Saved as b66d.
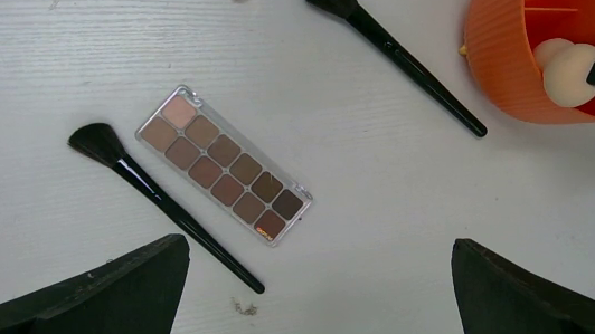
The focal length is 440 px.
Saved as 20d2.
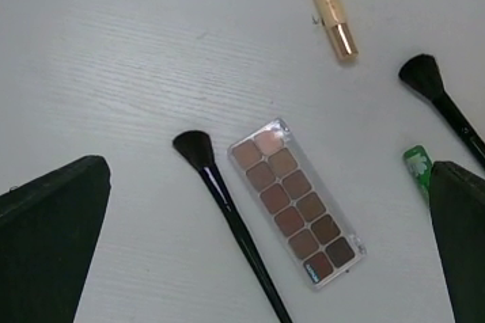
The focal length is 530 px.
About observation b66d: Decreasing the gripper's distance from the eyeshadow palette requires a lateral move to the left.
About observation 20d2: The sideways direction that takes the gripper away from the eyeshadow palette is left.
